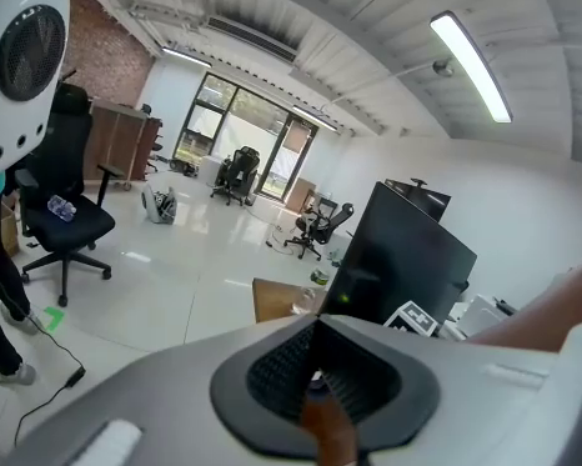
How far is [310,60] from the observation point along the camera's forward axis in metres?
2.363

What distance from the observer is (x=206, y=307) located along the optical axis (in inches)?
52.76

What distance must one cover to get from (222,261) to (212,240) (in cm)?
41.1

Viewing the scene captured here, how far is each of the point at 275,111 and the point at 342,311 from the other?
5582mm

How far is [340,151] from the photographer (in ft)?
16.154

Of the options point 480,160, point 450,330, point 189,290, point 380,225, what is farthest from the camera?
point 480,160

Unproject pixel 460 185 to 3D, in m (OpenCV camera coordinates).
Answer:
(2.257, -0.627, 1.917)

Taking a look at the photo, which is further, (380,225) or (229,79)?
(229,79)

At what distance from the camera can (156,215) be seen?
188.1cm

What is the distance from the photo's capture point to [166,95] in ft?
12.020

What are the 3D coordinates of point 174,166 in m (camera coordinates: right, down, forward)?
(-2.795, -1.535, 4.017)

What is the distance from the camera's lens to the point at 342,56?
1942mm

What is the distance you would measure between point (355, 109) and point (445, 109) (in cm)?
188.1

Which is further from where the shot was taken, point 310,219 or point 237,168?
point 237,168

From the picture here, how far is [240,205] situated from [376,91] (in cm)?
326.2

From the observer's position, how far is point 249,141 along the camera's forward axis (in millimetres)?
4843

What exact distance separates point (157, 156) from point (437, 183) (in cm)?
599.6

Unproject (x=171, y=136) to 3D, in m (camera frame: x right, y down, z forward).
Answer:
(-3.140, -2.443, 4.196)

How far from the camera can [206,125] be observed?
4.444 meters

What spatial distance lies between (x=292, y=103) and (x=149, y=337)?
531.1 cm

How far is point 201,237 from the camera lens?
2.159 m

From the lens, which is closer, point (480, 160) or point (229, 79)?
point (480, 160)

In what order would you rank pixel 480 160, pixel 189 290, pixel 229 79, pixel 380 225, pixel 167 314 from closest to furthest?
pixel 380 225
pixel 167 314
pixel 189 290
pixel 480 160
pixel 229 79
